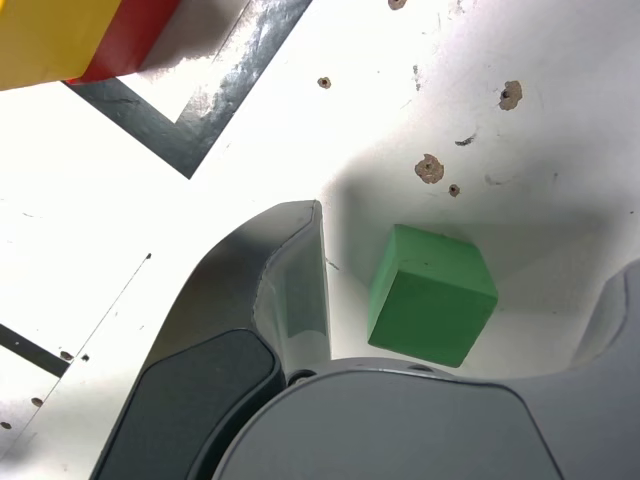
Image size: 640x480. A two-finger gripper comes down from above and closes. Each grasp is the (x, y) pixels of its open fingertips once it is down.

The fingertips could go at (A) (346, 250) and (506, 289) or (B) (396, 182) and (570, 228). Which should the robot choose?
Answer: A

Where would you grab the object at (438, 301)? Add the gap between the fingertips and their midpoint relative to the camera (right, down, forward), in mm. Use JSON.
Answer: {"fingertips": [[336, 252], [504, 308]], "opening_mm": 82, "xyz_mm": [48, 18, 179]}

